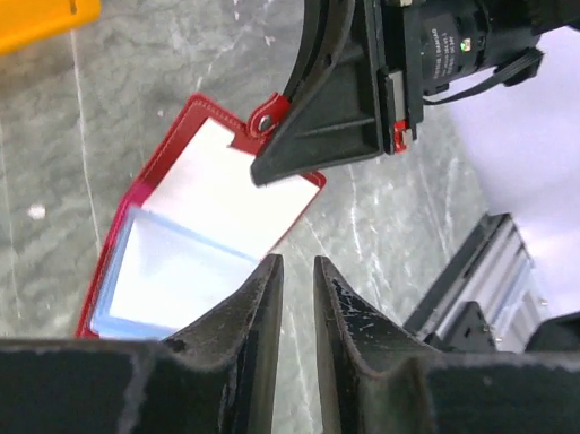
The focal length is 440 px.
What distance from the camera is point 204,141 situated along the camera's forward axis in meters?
0.24

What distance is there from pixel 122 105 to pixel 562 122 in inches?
19.81

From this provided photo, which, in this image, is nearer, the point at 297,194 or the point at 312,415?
the point at 297,194

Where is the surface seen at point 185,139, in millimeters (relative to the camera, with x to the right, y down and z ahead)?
(-56, -42, 241)

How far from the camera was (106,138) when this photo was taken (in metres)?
0.26

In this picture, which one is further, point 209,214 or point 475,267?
point 475,267

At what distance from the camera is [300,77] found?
26.0 centimetres

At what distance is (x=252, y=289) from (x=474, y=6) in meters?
0.23

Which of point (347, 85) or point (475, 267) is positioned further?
point (475, 267)

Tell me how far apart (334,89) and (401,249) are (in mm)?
222

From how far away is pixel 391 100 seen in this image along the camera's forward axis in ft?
0.81

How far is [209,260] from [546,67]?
46.5 cm

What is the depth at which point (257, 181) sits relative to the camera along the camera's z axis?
26.4 cm

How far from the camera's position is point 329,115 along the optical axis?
10.22 inches

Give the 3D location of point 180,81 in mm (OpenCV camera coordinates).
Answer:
(-74, -92, 301)

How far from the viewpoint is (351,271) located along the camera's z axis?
1.230 feet

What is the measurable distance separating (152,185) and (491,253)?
45.6cm

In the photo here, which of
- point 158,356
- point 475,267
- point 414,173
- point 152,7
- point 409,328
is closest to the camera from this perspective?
point 158,356

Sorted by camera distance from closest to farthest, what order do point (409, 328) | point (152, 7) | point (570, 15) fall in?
point (570, 15), point (152, 7), point (409, 328)

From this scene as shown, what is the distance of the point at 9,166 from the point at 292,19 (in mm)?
267

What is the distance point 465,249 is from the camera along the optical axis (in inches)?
20.74

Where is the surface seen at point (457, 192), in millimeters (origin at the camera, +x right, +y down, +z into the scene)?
(202, -29, 529)

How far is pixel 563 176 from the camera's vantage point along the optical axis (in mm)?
552
